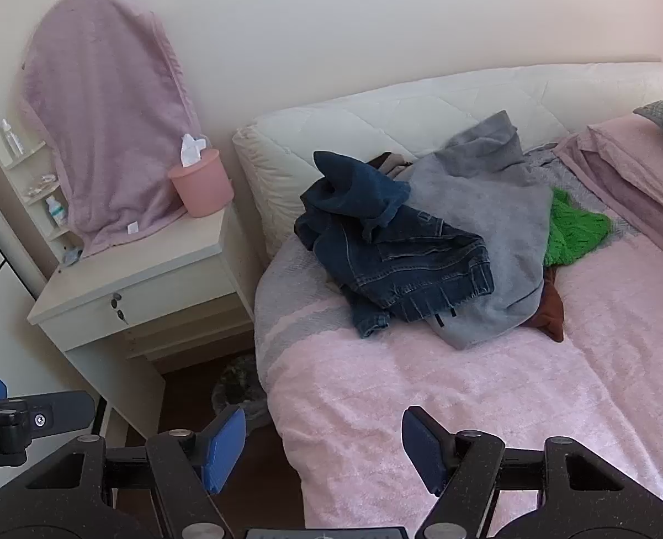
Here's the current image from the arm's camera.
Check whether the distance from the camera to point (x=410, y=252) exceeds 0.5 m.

yes

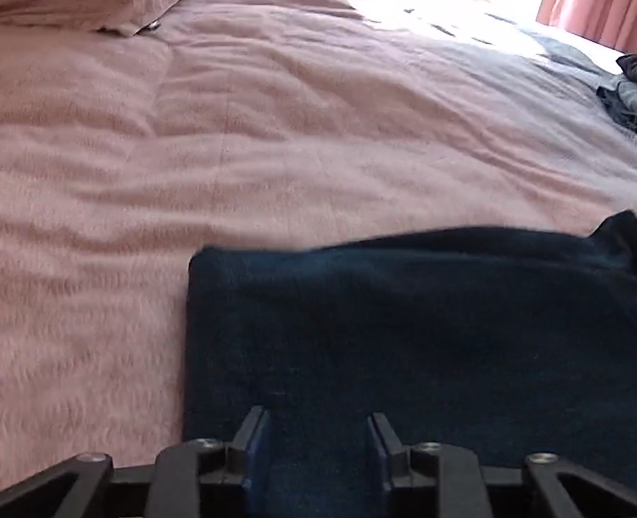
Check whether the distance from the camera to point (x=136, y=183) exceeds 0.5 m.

no

